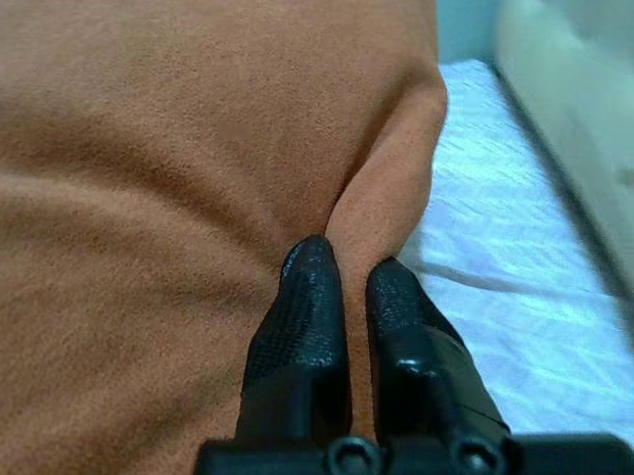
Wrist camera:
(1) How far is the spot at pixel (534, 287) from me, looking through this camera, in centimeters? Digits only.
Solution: 42.2
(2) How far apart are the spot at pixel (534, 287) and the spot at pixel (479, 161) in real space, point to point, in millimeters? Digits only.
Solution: 232
